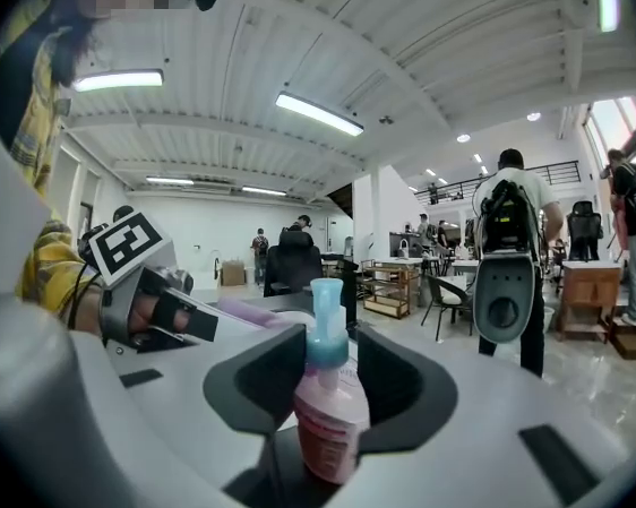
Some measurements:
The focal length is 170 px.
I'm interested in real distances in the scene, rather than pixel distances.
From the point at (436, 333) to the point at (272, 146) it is 3.83 m.
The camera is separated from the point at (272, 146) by 2.83 m.
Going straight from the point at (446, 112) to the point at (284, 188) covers 3.95 m.
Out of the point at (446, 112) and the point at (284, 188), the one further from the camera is the point at (284, 188).
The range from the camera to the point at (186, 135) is 2.16 m.
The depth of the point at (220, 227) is 4.47 m.
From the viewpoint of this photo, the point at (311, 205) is 5.34 m away.
